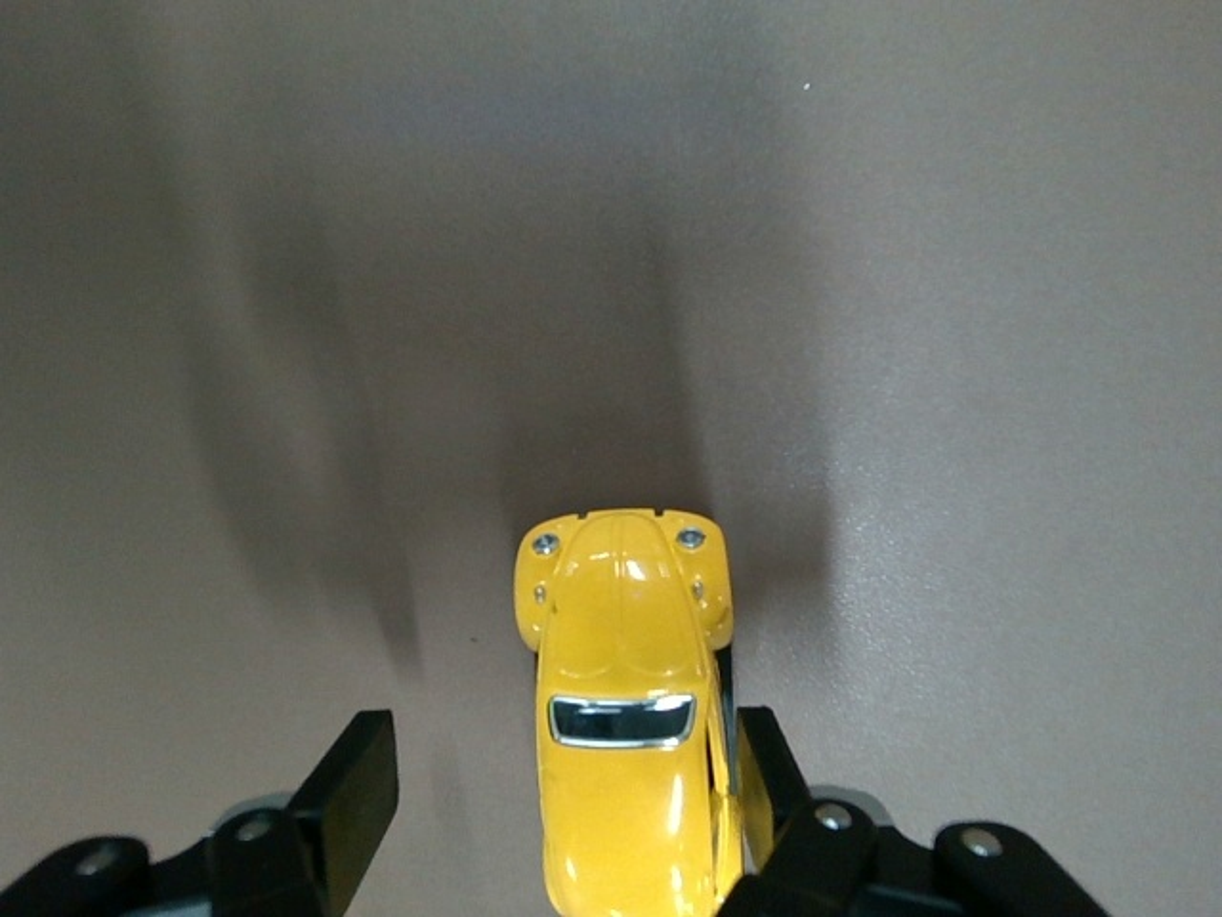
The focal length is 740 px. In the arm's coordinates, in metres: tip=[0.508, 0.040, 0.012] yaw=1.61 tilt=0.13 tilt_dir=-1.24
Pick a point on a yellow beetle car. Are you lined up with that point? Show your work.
Yellow beetle car: pixel (621, 591)
Going straight down, the gripper lands at: (567, 730)
Error right in the picture: about 0.013 m
Error up in the picture: about 0.038 m
Picture right, in the arm's axes = (cos(yaw), sin(yaw)) = (cos(1.61), sin(1.61)) = (-0.039, 0.999)
Picture up, in the arm's axes = (-sin(yaw), cos(yaw)) = (-0.999, -0.039)
Move = error right * picture right + error up * picture up = 0.013 * (-0.039, 0.999) + 0.038 * (-0.999, -0.039) = (-0.038, 0.012) m
Target = tip + move = (0.508, 0.040) + (-0.038, 0.012) = (0.470, 0.052) m
Distance to move = sqrt((-0.038)^2 + 0.012^2) = 0.040 m
Lined up (within 0.02 m)? 0.040 >= 0.02, so no
